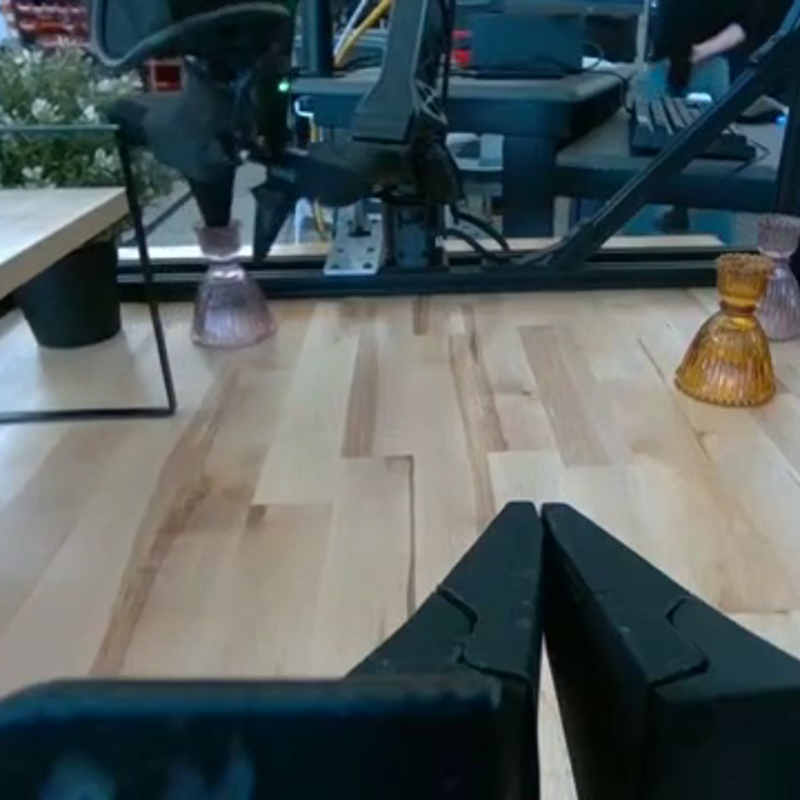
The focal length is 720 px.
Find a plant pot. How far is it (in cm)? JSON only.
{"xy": [65, 301], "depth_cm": 55.4}
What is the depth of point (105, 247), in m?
0.564
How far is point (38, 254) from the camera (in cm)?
31.0
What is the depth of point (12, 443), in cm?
44.4
